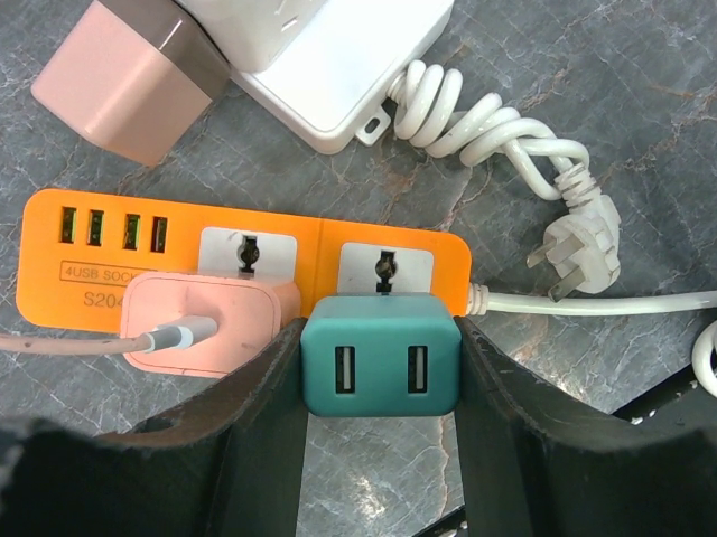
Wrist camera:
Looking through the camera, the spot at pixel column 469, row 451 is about 0.112 m away.
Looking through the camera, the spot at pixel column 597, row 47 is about 0.206 m away.
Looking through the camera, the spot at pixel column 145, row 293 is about 0.141 m away.
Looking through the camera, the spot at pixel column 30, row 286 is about 0.173 m away.
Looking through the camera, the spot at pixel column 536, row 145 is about 0.186 m away.
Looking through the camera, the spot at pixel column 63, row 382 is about 0.205 m away.
